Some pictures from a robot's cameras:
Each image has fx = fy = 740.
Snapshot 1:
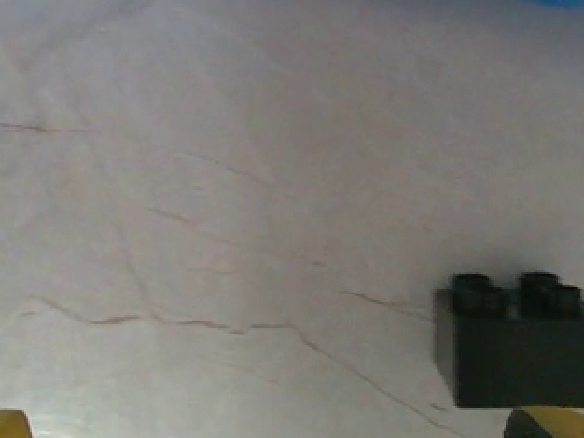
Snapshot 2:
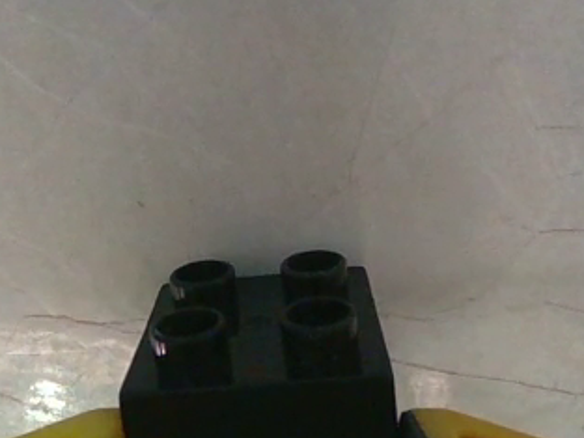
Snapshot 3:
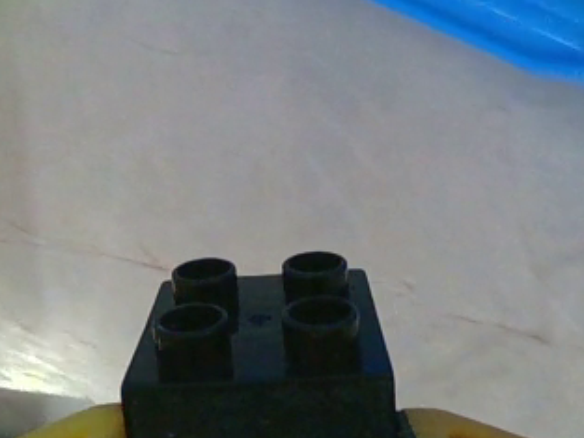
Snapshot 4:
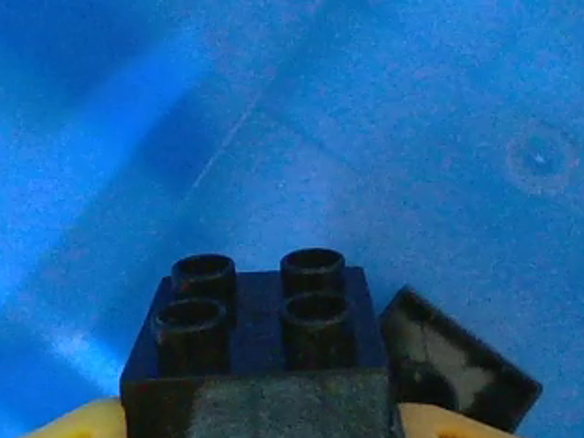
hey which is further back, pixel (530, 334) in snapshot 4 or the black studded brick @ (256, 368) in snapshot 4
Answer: Pixel (530, 334) in snapshot 4 is further away.
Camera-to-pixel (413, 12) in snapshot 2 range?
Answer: 4.0 in.
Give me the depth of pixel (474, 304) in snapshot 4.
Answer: It's about 6.5 in away.
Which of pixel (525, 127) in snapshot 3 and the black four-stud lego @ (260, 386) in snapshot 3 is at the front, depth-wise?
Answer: The black four-stud lego @ (260, 386) in snapshot 3 is closest.
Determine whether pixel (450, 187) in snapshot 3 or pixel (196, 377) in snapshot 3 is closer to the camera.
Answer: Pixel (196, 377) in snapshot 3 is nearer the lens.
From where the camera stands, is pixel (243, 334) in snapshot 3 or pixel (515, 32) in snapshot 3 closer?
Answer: pixel (243, 334) in snapshot 3
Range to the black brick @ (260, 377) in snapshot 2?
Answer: Estimated at 3.4 in.
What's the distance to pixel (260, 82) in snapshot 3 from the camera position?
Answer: It's about 6.8 in away.
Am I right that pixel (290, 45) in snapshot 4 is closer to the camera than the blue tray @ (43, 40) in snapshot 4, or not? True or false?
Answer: false
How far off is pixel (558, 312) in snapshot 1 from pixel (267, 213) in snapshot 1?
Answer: Just about 2.8 in.
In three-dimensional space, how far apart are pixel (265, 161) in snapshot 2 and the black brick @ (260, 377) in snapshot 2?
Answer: 1.4 in
